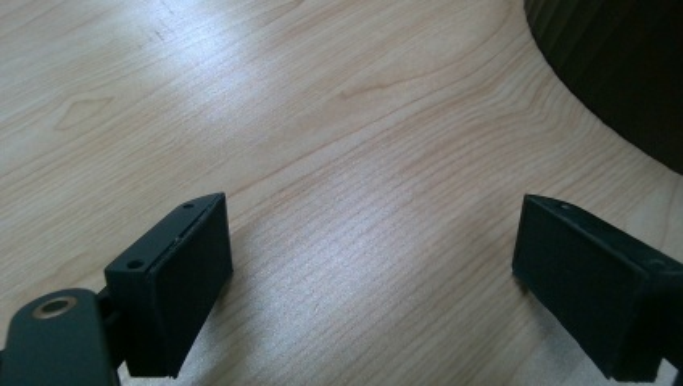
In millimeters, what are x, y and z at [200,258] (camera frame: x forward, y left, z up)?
(74, 30, -14)

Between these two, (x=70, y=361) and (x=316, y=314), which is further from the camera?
(x=316, y=314)

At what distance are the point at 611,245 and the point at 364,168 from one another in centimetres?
7.0

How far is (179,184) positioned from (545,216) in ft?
0.34

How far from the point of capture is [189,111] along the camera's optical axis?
12.8 cm

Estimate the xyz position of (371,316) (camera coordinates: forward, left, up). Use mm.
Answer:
(94, -8, -33)

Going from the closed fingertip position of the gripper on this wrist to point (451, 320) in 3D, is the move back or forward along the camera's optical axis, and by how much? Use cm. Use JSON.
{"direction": "back", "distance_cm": 2.0}

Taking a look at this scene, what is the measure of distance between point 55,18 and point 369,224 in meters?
0.17

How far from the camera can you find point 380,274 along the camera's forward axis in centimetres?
10.0

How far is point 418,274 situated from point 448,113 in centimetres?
6.2

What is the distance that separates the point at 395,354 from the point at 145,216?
0.277 feet

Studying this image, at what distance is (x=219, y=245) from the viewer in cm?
8.3

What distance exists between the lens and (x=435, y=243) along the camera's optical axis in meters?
0.10

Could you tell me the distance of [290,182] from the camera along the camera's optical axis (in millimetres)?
114

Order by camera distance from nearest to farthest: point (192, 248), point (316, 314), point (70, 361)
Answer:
point (70, 361) < point (192, 248) < point (316, 314)

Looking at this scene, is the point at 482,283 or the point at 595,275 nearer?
the point at 595,275

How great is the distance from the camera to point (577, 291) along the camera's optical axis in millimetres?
70

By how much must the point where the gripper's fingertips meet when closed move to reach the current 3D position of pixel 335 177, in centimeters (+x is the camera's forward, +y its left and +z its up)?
(0.1, 1.1, 1.2)

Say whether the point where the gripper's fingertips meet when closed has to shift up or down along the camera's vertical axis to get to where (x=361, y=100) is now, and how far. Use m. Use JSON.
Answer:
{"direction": "up", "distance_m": 0.042}

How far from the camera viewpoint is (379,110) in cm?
12.8

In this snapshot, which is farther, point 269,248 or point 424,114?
point 424,114

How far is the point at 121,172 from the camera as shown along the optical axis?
0.12 m

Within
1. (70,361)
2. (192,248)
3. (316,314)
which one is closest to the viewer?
(70,361)

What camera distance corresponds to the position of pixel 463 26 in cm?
15.0

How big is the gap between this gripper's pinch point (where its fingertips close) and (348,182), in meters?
0.01

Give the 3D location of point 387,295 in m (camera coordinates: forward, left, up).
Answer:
(0.097, -0.013, -0.028)
